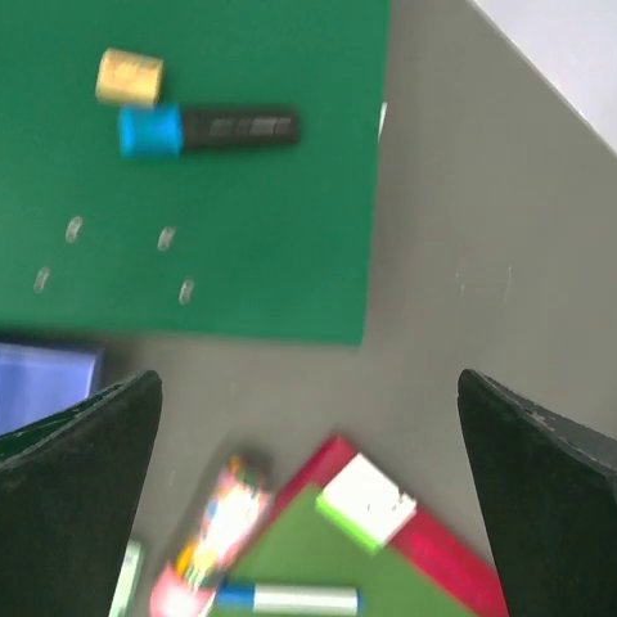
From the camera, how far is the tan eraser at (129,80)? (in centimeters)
29.3 cm
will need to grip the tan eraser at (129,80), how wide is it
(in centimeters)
3.5 cm
